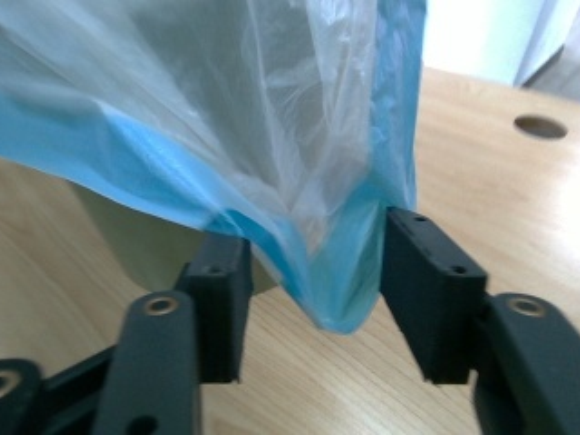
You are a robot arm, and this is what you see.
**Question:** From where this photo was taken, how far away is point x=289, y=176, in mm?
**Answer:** About 120 mm

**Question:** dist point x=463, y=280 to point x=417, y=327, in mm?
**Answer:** About 17 mm

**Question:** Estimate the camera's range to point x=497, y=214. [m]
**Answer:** About 0.309 m

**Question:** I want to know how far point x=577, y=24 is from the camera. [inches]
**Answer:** About 97.3 in

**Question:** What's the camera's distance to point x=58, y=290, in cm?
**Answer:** About 25.7 cm

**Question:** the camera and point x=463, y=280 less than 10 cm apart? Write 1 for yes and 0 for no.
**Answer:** 1

